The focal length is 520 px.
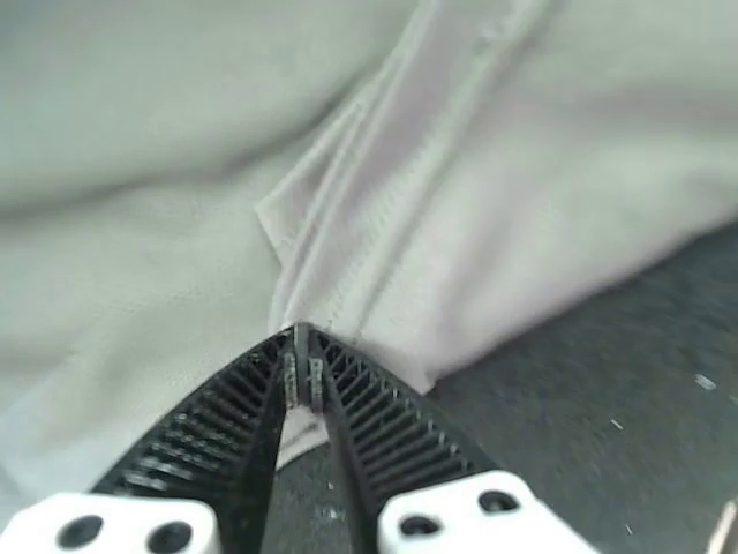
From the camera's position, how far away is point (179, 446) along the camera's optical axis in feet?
0.32

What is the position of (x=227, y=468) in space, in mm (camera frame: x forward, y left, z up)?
(94, 23, -35)

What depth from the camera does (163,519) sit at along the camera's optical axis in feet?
0.25

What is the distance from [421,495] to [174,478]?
4.2cm

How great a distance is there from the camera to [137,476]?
0.09 metres

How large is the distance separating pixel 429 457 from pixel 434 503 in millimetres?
14

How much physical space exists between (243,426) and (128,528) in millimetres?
32

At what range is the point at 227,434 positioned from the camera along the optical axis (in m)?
0.10

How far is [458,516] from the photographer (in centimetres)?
8.0

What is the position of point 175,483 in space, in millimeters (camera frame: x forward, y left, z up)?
(89, 30, -36)

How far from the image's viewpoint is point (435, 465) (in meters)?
0.10

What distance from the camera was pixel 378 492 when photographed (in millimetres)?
91

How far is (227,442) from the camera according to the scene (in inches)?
3.94

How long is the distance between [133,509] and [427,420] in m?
0.06

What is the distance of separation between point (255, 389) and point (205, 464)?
2.4 centimetres

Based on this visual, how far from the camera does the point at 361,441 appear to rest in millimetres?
102

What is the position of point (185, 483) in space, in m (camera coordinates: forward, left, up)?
(0.089, 0.029, -0.036)
